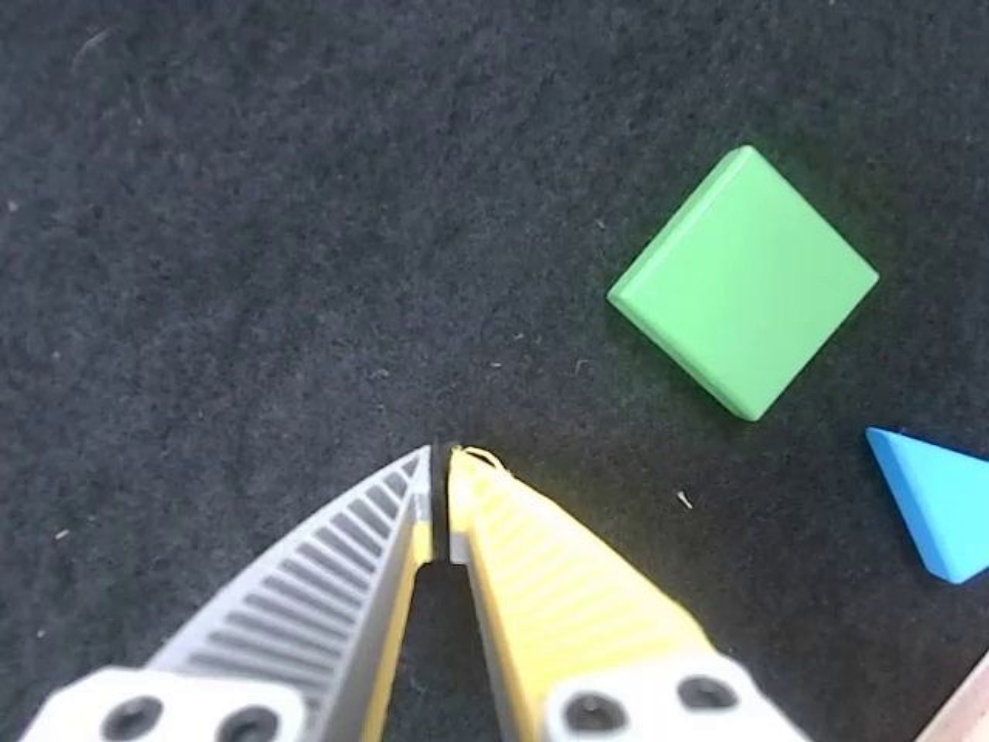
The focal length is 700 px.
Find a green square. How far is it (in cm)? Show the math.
Pixel: (744, 282)
Edge pixels: (676, 361), (811, 209)
Apparent size = √((811 - 676)² + (361 - 209)²) = 203 px
Physical size ≈ 3.5 cm
Distance = focal length × physical size / apparent size = 700 × 3.5 / 203 = 12.1 cm
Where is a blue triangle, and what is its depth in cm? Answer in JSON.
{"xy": [937, 496], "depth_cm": 13.4}
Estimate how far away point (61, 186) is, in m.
0.118
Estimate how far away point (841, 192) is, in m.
0.132
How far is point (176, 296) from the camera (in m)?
0.122
